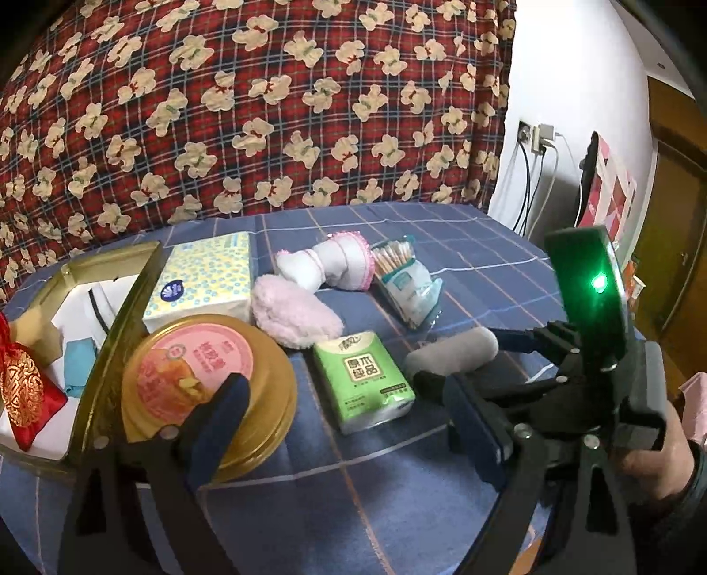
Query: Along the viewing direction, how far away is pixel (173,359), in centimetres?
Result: That's 13.5 cm.
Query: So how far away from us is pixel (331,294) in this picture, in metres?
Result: It's roughly 0.286 m from the lens.
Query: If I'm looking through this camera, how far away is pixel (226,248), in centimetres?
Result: That's 24.3 cm.
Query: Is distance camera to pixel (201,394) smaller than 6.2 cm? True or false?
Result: False
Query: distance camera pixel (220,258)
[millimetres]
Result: Around 226 mm.
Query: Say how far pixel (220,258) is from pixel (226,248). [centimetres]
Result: Around 2.2 cm.
